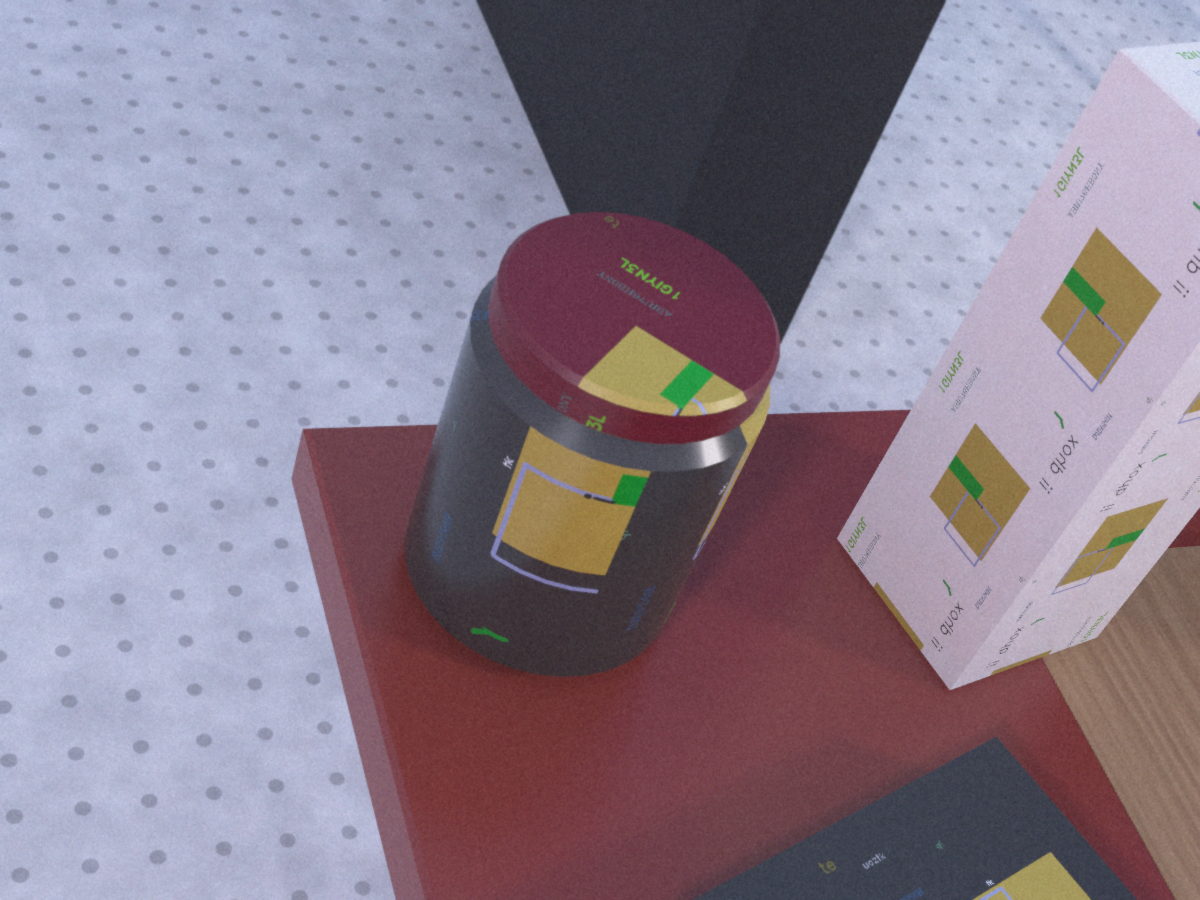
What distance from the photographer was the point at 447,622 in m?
0.51

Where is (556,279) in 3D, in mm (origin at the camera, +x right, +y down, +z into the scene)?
(-12, -47, 464)

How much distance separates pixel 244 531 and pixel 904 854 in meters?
0.99

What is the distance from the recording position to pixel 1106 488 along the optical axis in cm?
49.8

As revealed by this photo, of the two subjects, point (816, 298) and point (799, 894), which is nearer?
point (799, 894)

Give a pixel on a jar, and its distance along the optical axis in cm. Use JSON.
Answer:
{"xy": [588, 441], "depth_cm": 44.9}

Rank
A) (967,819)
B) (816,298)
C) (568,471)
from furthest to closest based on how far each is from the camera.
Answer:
1. (816,298)
2. (967,819)
3. (568,471)

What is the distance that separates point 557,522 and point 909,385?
1.36 m

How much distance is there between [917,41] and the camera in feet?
4.92

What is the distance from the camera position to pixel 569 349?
445 millimetres

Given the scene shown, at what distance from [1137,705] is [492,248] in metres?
1.23

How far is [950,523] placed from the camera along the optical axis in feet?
1.80

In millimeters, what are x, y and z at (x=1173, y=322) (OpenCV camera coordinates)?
(156, -35, 459)

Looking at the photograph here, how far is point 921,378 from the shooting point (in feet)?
5.88

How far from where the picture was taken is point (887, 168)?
6.764 ft

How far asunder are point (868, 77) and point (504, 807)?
3.776 feet

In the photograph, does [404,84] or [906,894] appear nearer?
[906,894]

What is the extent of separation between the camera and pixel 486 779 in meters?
0.49
